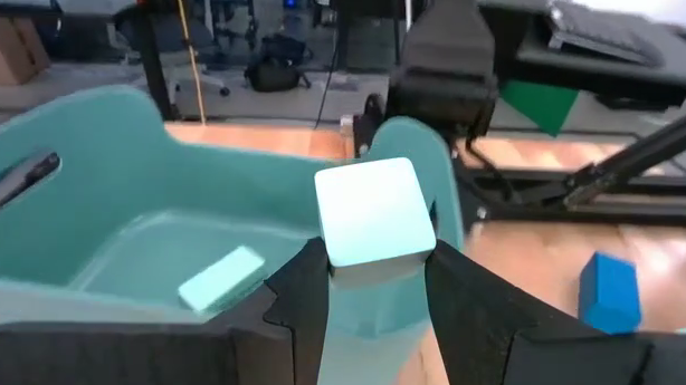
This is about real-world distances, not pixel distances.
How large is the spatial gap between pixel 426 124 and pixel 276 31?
289.5 cm

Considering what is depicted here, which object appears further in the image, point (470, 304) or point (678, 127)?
point (678, 127)

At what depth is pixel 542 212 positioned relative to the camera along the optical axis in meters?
0.352

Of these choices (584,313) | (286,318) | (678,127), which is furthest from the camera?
(678,127)

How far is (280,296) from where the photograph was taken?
0.227 ft

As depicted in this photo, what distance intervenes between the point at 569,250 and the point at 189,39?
81.60 inches

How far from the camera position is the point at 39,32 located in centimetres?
270.4

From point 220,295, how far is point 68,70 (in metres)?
3.330

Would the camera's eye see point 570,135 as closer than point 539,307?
No

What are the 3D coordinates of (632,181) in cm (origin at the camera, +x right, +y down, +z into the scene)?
(32.4, -1.2, 39.6)

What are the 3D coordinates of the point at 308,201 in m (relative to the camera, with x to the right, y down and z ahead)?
(-0.029, 0.008, 0.311)

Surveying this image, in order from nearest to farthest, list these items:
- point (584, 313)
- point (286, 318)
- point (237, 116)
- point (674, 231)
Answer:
point (286, 318)
point (584, 313)
point (674, 231)
point (237, 116)

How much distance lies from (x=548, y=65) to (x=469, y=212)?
0.473 m

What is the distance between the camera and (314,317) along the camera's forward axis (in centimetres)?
7.8

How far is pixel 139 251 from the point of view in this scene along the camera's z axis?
30.3 cm

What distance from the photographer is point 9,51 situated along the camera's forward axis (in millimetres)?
2435

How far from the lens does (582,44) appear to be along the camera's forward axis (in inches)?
24.67

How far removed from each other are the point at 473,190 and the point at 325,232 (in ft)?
0.932

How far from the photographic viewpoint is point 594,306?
25.9cm

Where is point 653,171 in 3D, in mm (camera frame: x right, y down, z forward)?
(377, -26, 431)

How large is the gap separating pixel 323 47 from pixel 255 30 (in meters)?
0.556

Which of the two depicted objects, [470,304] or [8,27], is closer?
[470,304]

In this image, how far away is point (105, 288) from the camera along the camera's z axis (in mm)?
272
